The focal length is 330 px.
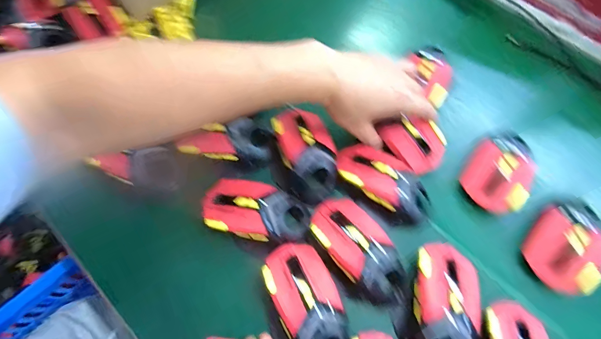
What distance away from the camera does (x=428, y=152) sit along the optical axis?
0.398 metres

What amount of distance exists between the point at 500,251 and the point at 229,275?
32.8 centimetres

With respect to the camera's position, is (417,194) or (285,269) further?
(417,194)

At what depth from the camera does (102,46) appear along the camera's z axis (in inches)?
9.20

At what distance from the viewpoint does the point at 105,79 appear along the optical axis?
0.763 feet

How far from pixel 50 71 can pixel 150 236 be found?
21.1 cm

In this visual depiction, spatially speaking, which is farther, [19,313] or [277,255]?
[19,313]

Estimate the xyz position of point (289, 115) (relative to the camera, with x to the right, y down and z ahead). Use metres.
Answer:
(-0.013, -0.066, 0.403)

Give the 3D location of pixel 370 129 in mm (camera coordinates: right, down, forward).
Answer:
(79, -45, 372)

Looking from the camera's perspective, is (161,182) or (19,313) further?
(19,313)

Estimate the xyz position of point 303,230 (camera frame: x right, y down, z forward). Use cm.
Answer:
(0.4, 6.7, 35.5)

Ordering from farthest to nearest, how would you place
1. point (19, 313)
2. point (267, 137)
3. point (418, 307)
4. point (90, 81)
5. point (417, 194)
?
point (19, 313) > point (267, 137) > point (417, 194) > point (418, 307) > point (90, 81)

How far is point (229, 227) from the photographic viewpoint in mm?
340

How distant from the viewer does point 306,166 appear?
0.360 meters

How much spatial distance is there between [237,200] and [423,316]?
0.697ft

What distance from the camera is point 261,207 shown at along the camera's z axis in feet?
1.112

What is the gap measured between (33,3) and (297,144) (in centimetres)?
43.9

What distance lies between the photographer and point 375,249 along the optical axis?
0.328m

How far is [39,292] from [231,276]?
0.299 meters

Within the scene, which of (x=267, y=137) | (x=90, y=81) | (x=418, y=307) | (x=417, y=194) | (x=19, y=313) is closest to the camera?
(x=90, y=81)

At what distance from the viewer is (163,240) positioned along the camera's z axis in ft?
1.229

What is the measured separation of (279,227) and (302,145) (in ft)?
0.324

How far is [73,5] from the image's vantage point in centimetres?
45.0
